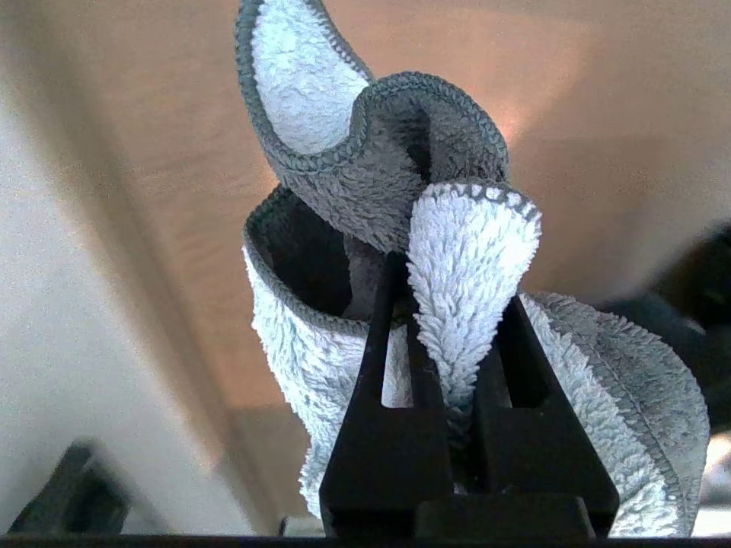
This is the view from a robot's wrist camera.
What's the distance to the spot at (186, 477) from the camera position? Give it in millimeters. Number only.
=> 643
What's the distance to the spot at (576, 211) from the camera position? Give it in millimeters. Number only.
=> 480
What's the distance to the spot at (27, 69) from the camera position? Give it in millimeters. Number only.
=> 374
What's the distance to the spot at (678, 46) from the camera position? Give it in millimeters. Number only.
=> 373
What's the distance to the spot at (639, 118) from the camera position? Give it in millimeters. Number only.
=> 413
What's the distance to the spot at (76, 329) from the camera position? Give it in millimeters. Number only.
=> 445
